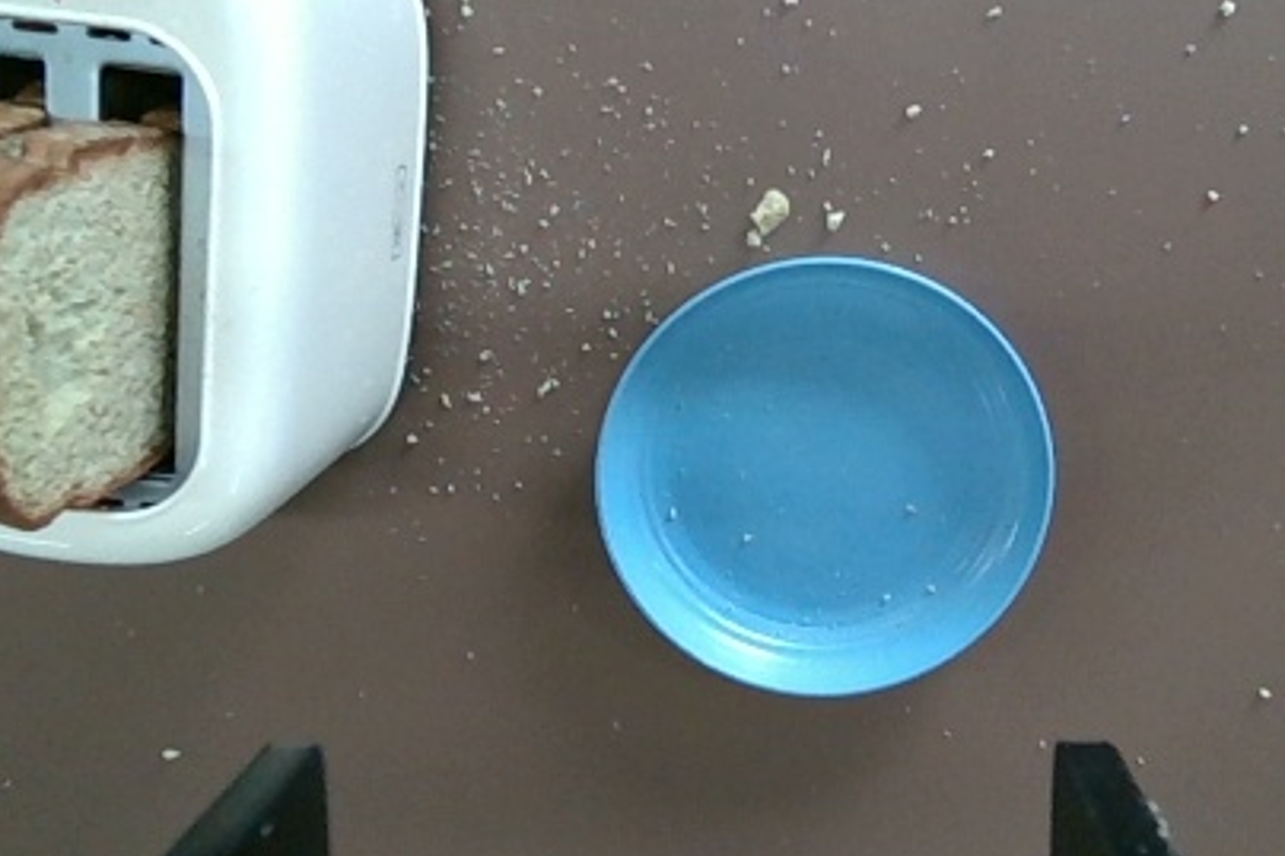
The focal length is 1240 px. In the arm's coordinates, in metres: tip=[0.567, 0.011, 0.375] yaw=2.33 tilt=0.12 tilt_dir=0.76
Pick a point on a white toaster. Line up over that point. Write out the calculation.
White toaster: pixel (316, 163)
Where the gripper would land: (745, 279)
Error right in the picture ≈ -0.136 m
Error up in the picture ≈ 0.060 m
Picture right, in the arm's axes = (cos(yaw), sin(yaw)) = (cos(2.33), sin(2.33)) = (-0.688, 0.725)
Picture up, in the arm's axes = (-sin(yaw), cos(yaw)) = (-0.725, -0.688)
Move = error right * picture right + error up * picture up = -0.136 * (-0.688, 0.725) + 0.060 * (-0.725, -0.688) = (0.050, -0.140) m
Goal = tip + move = (0.567, 0.011) + (0.050, -0.140) = (0.617, -0.129) m
Distance to move = sqrt(0.050^2 + (-0.140)^2) = 0.149 m
Lined up before the move (within 0.02 m)? 0.149 >= 0.02, so no
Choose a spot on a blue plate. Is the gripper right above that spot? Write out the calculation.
Blue plate: pixel (828, 475)
Where the gripper would land: (745, 279)
Error right in the picture ≈ 0.034 m
Error up in the picture ≈ -0.095 m
Picture right, in the arm's axes = (cos(yaw), sin(yaw)) = (cos(2.33), sin(2.33)) = (-0.688, 0.725)
Picture up, in the arm's axes = (-sin(yaw), cos(yaw)) = (-0.725, -0.688)
Move = error right * picture right + error up * picture up = 0.034 * (-0.688, 0.725) + (-0.095) * (-0.725, -0.688) = (0.045, 0.090) m
Goal = tip + move = (0.567, 0.011) + (0.045, 0.090) = (0.612, 0.101) m
Distance to move = sqrt(0.045^2 + 0.090^2) = 0.101 m
Lined up (within 0.02 m)? 0.101 >= 0.02, so no
